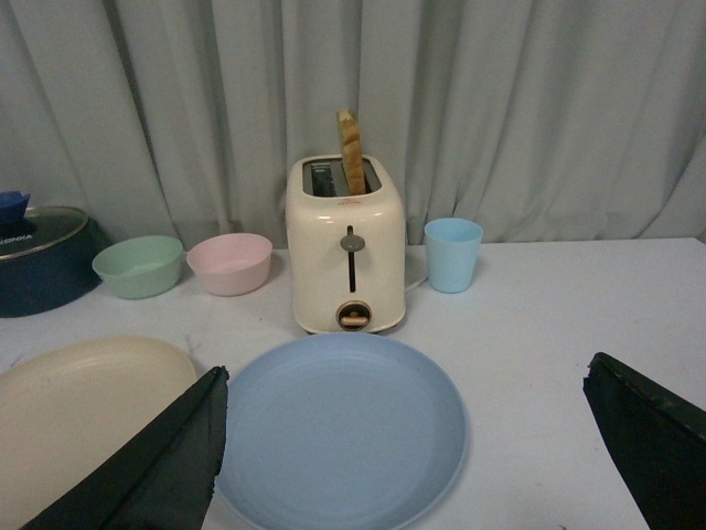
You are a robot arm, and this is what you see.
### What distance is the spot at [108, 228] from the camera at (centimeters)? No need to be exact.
I'd say 69 cm.

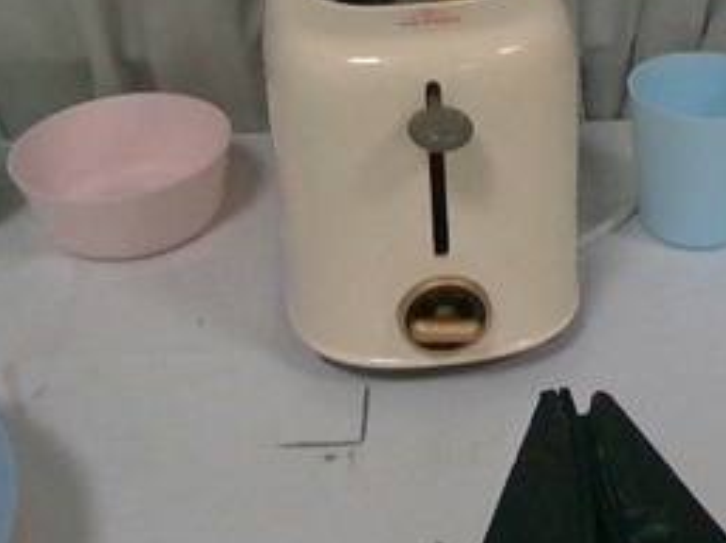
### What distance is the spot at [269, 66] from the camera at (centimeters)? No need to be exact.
I'd say 46 cm.

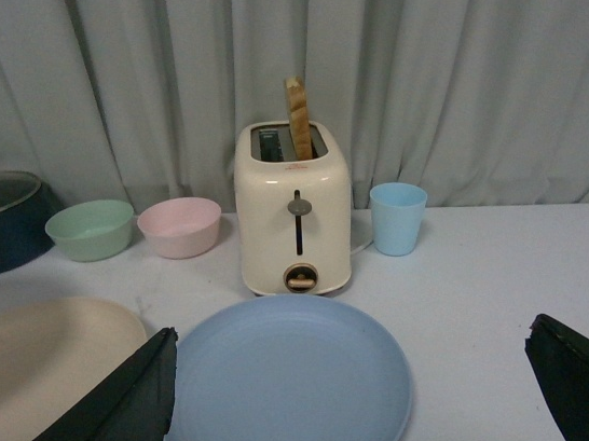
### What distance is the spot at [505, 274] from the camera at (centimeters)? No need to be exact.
I'd say 56 cm.

